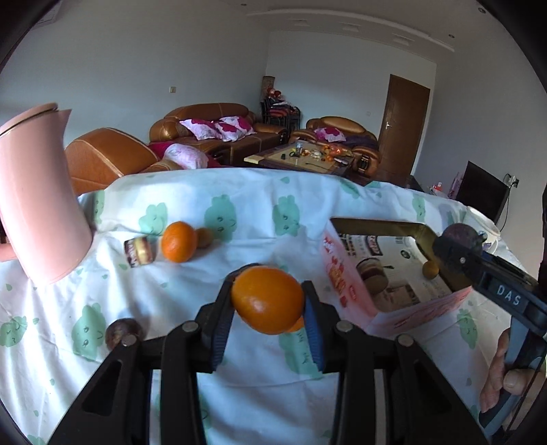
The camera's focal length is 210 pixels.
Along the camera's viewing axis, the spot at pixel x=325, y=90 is 3.40 metres out.
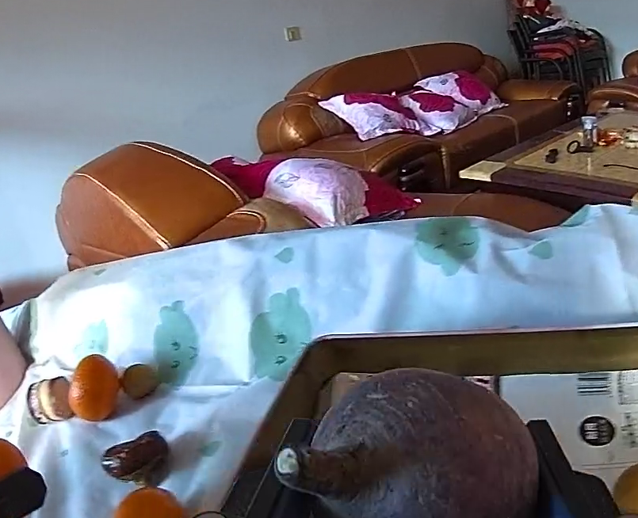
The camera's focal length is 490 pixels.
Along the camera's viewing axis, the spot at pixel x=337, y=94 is 2.66 metres out.
